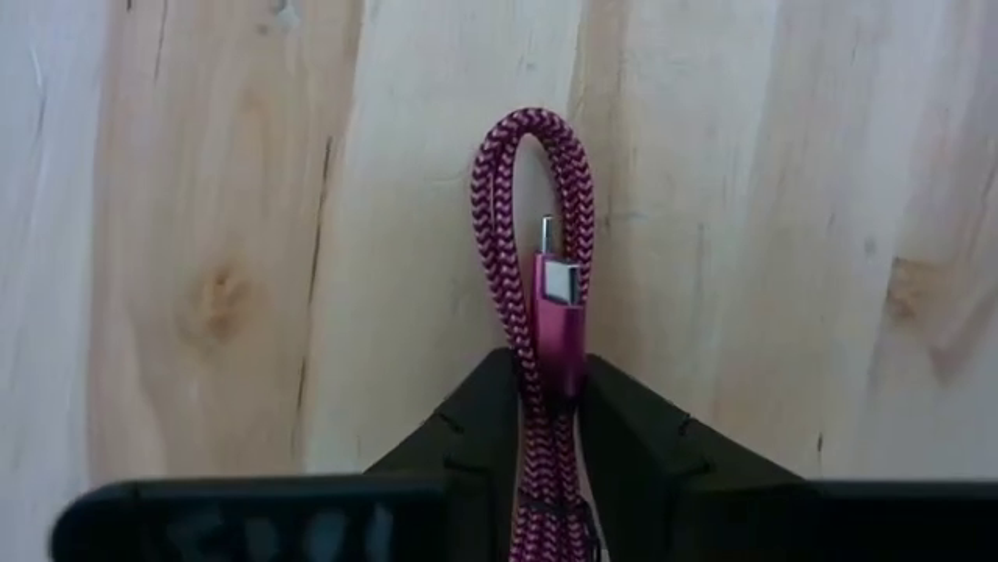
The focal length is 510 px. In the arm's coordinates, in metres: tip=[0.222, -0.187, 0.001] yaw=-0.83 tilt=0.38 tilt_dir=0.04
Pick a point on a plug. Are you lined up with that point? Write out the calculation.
Plug: at (557, 319)
Spot straight below the gripper: (550, 373)
Gap right in the image ≈ -0.005 m
Gap up in the image ≈ 0.014 m
Image right, in the arm's axes = (cos(yaw), sin(yaw)) = (cos(-0.83), sin(-0.83)) = (0.675, -0.738)
Image up, in the arm's axes = (-sin(yaw), cos(yaw)) = (0.738, 0.675)
Move = gap right · image right + gap up · image up = -0.005 · (0.675, -0.738) + 0.014 · (0.738, 0.675) = (0.007, 0.013) m
Goal = tip + move = (0.222, -0.187) + (0.007, 0.013) = (0.229, -0.174) m
Distance to move = √(0.007² + 0.013²) = 0.015 m
Lined up (within 0.02 m)? 0.015 < 0.02, so yes
